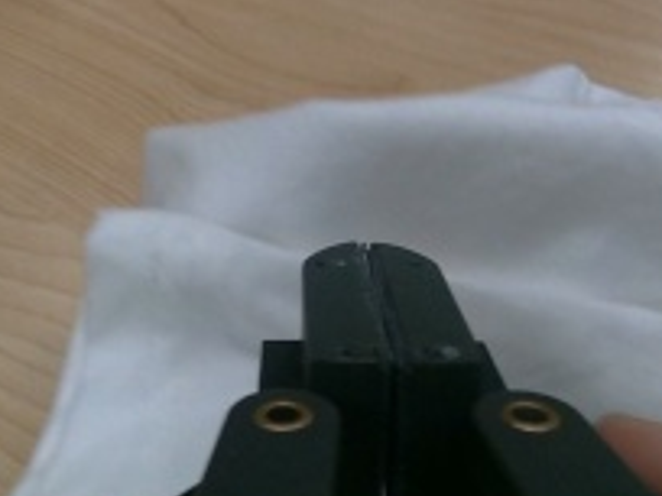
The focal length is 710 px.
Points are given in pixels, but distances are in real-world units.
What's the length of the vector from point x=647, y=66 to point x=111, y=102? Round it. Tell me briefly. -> Close to 7 in.
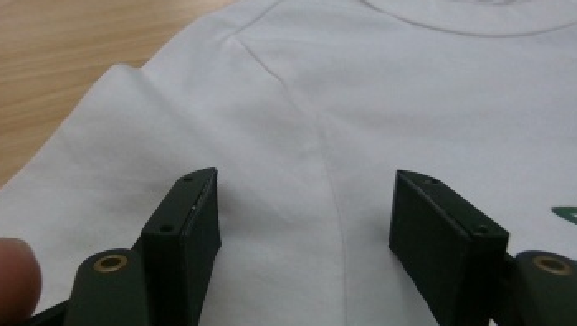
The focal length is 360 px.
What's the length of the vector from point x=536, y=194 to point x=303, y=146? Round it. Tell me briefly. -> Close to 3 in.
